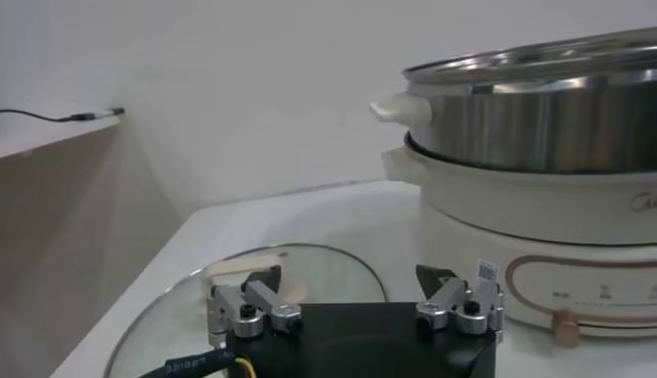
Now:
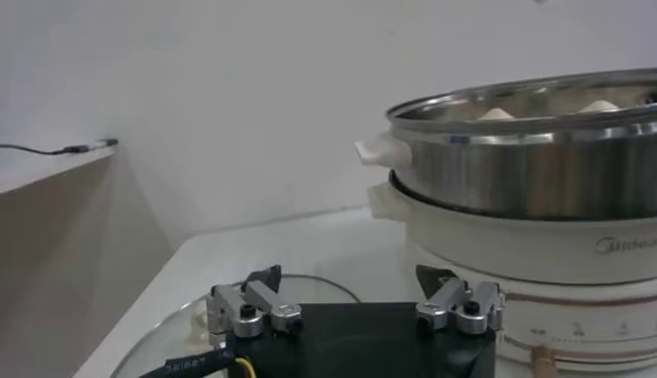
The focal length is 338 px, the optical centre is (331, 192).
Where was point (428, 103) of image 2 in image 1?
[448, 66]
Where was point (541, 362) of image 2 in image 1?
[564, 325]
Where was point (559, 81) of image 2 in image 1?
[587, 42]
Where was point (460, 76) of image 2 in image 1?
[477, 43]
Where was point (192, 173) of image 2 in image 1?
[200, 144]
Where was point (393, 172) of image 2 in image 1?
[409, 135]
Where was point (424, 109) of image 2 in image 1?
[441, 71]
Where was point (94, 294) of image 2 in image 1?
[105, 265]
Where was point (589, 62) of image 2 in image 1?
[617, 27]
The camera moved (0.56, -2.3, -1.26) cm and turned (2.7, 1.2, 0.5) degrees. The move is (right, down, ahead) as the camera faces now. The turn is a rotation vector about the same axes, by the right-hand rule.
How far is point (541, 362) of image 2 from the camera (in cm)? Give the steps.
In image 1: (564, 325)
Lens distortion: small
With the camera's turn undone = (564, 325) rotated by (-2.7, -1.2, -0.5) degrees = (559, 340)
Disparity in y = 340 − 362 = -22 px
Pixels from centre = 340 − 192 = 148 px
Depth = (focal length × move down − pixels from centre × move ahead) ÷ disparity = (338 × (-2.3) − 148 × (-1.26)) ÷ (-22) = (-777.4 − (-186.48)) ÷ (-22) = -590.92 ÷ (-22) = 26.9 cm
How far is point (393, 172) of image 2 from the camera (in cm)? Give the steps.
In image 1: (409, 135)
Lens distortion: small
With the camera's turn undone = (409, 135) rotated by (-2.7, -1.2, -0.5) degrees = (401, 151)
Disparity in y = 151 − 172 = -21 px
Pixels from centre = 151 − 192 = -41 px
Depth = (focal length × move down − pixels from centre × move ahead) ÷ disparity = (338 × (-2.3) − (-41) × (-1.26)) ÷ (-21) = (-777.4 − 51.66) ÷ (-21) = -829.06 ÷ (-21) = 39.5 cm
